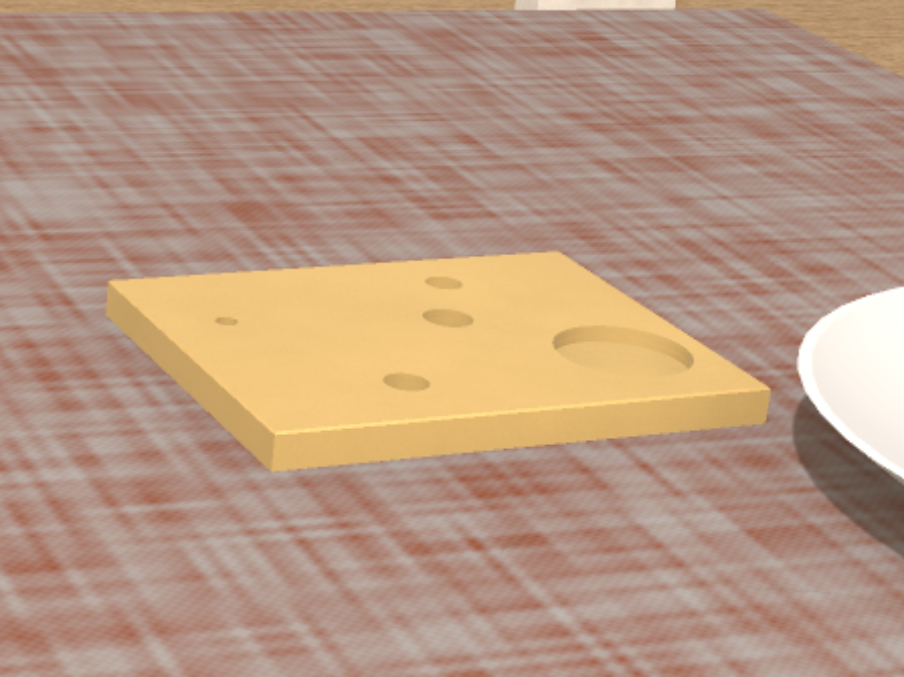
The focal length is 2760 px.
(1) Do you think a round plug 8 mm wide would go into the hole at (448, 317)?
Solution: yes
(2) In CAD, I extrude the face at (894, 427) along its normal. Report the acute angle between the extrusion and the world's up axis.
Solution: about 31 degrees
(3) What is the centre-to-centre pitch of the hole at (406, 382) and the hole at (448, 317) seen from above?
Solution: about 43 mm
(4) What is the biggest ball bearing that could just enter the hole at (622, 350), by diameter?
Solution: about 31 mm
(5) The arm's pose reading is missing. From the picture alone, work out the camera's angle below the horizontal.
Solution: about 20 degrees
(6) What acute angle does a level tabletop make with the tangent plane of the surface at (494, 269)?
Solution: about 0 degrees
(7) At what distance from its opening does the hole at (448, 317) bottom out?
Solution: about 4 mm
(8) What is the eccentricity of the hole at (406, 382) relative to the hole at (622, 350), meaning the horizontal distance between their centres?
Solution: about 57 mm
